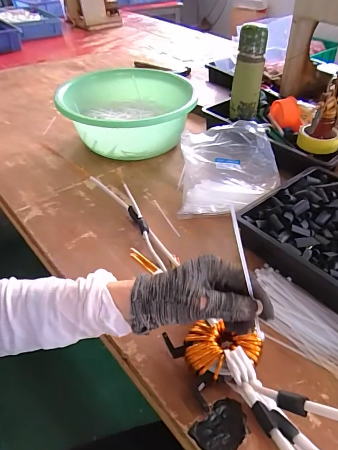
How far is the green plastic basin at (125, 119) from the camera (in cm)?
79.3
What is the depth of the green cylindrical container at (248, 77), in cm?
73.7
